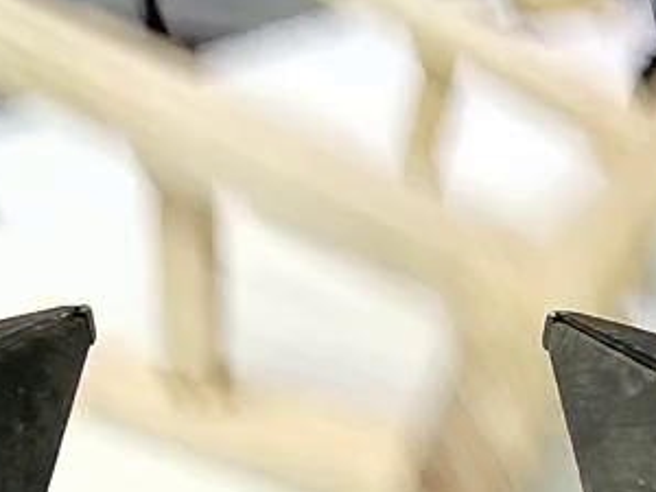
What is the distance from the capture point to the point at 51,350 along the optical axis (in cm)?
8.8

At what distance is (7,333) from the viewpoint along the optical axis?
7.9 cm

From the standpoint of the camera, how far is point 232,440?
0.255 metres

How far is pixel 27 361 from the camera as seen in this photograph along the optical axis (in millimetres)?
81

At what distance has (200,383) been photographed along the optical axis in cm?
25.5
